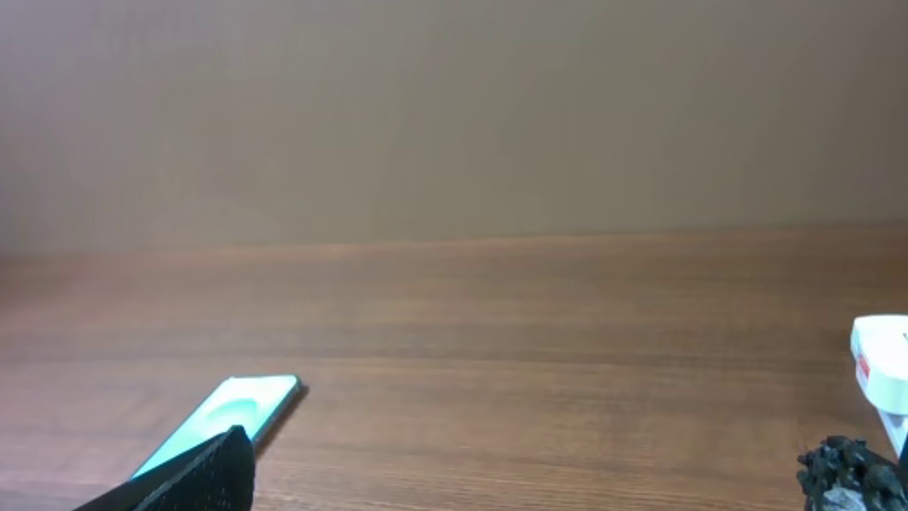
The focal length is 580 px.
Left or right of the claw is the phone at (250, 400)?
Left

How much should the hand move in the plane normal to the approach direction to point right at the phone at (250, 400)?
Left 20.8 cm and down 20.3 cm

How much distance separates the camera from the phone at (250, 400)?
42.0 cm

